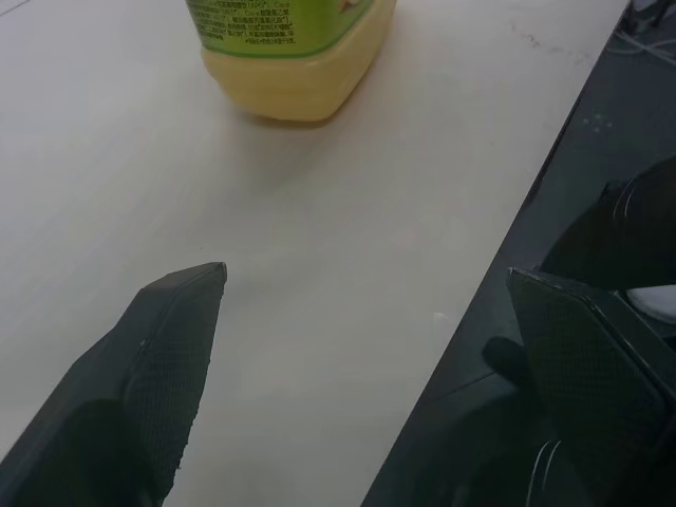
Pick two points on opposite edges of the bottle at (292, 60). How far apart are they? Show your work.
Actual span ≈ 7.8 cm
Edge pixels: (204, 60), (371, 60)
Apparent span = 371 - 204 = 167 px
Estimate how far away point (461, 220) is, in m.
0.161
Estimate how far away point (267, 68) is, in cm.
17.4
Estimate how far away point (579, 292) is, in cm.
7.8
